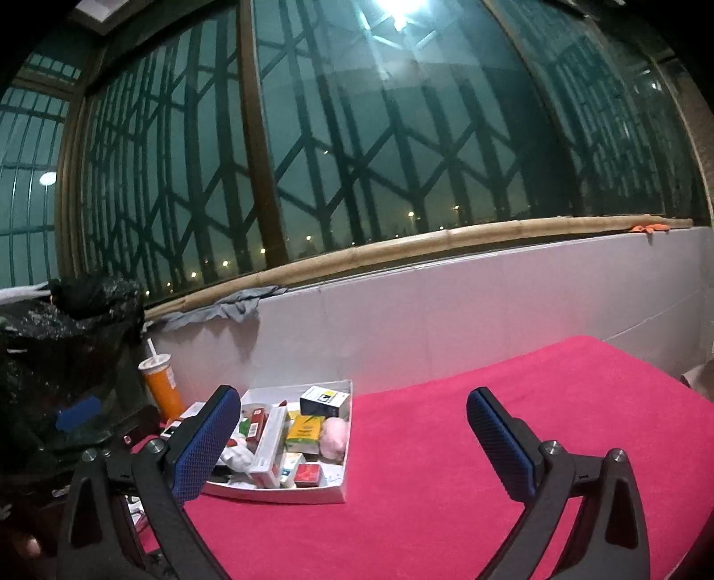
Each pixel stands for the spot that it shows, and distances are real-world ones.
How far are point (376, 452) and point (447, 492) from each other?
14.3 centimetres

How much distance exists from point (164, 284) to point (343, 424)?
801mm

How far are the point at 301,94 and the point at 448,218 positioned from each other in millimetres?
610

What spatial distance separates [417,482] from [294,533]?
18.0 centimetres

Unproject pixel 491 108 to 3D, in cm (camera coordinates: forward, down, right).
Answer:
(64.8, -67.0, 46.2)

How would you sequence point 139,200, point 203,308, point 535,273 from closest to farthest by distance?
point 535,273, point 203,308, point 139,200

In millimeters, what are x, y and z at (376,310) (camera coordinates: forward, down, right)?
(557, 3, 48)

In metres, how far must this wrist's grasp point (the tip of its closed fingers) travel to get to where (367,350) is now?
0.448

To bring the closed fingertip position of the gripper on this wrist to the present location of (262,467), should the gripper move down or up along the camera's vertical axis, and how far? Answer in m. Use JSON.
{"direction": "down", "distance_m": 0.171}

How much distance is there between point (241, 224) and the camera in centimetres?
75.4

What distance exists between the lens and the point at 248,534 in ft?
0.833

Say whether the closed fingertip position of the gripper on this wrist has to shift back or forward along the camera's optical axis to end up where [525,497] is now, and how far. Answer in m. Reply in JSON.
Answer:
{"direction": "back", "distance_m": 0.074}

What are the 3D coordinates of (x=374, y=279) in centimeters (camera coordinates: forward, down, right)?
(54.5, -5.8, 4.2)

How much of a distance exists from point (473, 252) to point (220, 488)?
67.1 cm

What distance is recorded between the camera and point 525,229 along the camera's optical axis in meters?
0.548

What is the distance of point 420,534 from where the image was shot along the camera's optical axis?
0.230 m

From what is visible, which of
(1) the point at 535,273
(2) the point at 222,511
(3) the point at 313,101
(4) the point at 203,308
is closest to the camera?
(2) the point at 222,511

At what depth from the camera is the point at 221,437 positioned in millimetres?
91

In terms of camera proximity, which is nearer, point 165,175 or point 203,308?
point 203,308

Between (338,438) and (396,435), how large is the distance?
110 mm

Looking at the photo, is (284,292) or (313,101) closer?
(284,292)

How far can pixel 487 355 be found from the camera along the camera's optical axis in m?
0.566

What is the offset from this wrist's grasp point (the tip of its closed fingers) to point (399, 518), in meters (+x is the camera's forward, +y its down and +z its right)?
(0.133, 0.221, 0.056)

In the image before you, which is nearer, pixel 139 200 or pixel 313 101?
pixel 313 101

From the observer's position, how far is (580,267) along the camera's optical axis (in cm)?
51.7

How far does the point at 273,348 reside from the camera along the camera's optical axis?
582mm

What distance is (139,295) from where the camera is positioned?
21.74 inches
